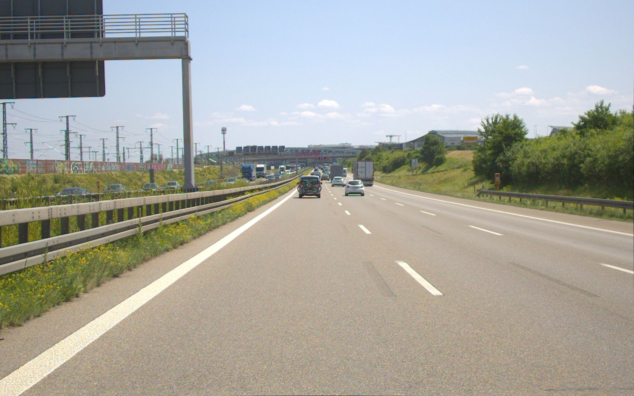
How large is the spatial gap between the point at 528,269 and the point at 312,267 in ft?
12.6

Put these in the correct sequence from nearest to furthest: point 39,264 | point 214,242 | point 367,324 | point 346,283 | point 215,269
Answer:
point 367,324 < point 39,264 < point 346,283 < point 215,269 < point 214,242

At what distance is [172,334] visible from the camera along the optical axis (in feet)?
37.3

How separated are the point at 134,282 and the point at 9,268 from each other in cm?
420

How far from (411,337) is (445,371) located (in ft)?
6.35

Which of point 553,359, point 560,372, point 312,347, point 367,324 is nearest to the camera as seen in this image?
point 560,372

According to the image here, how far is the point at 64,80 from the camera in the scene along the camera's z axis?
48.9 meters

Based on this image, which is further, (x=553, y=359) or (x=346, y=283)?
(x=346, y=283)

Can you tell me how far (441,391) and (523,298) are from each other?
22.8ft

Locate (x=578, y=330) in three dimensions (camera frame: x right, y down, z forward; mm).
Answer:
(2769, 1425, 11893)

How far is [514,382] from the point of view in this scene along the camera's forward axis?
8768 mm

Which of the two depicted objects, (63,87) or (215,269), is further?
(63,87)

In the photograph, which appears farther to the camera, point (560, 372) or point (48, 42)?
point (48, 42)

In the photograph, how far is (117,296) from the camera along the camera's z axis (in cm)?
1498

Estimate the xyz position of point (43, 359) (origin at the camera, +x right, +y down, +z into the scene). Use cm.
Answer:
(-235, 142, 979)

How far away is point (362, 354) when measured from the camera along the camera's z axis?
33.6 feet

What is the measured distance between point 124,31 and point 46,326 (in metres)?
37.9

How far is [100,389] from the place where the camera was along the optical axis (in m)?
8.35

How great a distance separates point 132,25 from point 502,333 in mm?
39010

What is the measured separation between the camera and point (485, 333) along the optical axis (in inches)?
457

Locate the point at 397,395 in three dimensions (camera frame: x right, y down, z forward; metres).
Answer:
(0.61, 1.47, 8.31)

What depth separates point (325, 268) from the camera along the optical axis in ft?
65.2

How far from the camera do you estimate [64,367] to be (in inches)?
367
